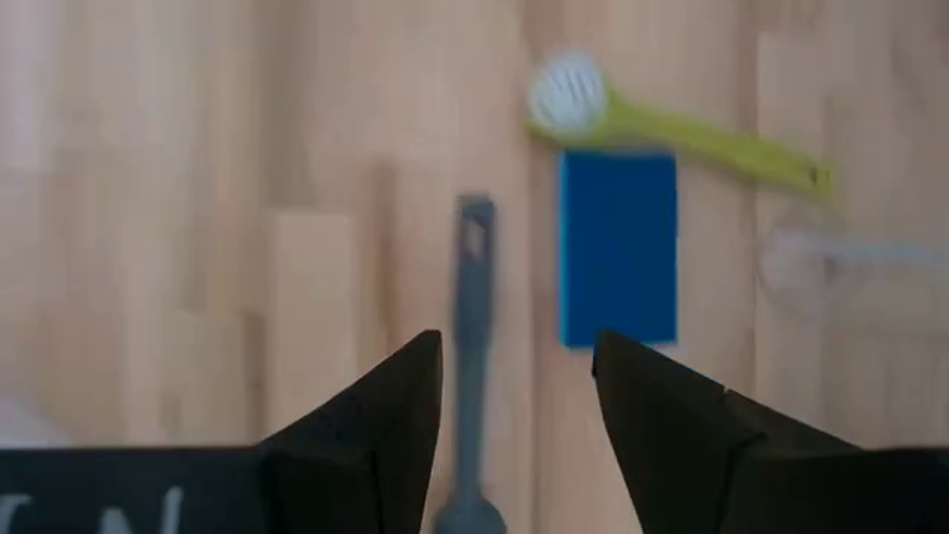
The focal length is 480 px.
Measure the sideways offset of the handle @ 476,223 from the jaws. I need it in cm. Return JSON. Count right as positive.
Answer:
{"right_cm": -1.2}
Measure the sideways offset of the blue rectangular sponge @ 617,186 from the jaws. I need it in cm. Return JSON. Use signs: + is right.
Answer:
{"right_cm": 6.3}
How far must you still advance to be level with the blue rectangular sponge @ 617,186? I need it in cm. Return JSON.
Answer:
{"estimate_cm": 15.8}
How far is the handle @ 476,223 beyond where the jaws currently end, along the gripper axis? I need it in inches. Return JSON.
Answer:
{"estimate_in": 6.1}
